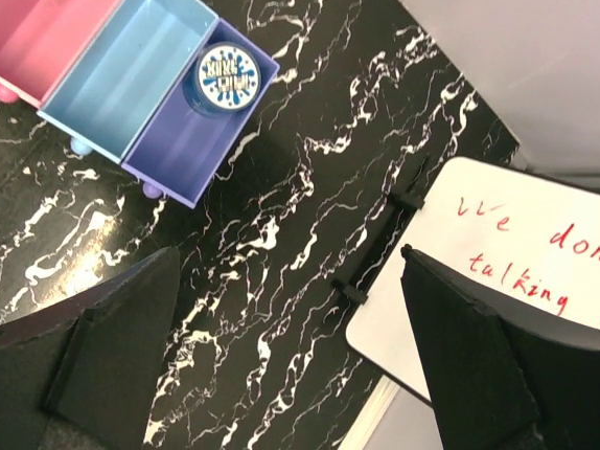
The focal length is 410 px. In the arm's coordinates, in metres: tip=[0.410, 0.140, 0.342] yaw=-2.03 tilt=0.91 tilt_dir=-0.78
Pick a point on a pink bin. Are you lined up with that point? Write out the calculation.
Pink bin: at (33, 25)
Spot straight below the gripper: (178, 214)
Gap right in the picture ≈ -0.134 m
Gap up in the picture ≈ 0.184 m
Picture right, in the arm's axes = (cos(yaw), sin(yaw)) = (cos(-2.03), sin(-2.03)) = (-0.443, -0.896)
Picture up, in the arm's axes = (-sin(yaw), cos(yaw)) = (0.896, -0.443)
Move = gap right × picture right + gap up × picture up = -0.134 × (-0.443, -0.896) + 0.184 × (0.896, -0.443) = (0.224, 0.039) m
Target = tip + move = (0.410, 0.140) + (0.224, 0.039) = (0.634, 0.179) m
Distance to move = √(0.224² + 0.039²) = 0.227 m
Lined up (within 0.02 m)? 0.227 ≥ 0.02, so no
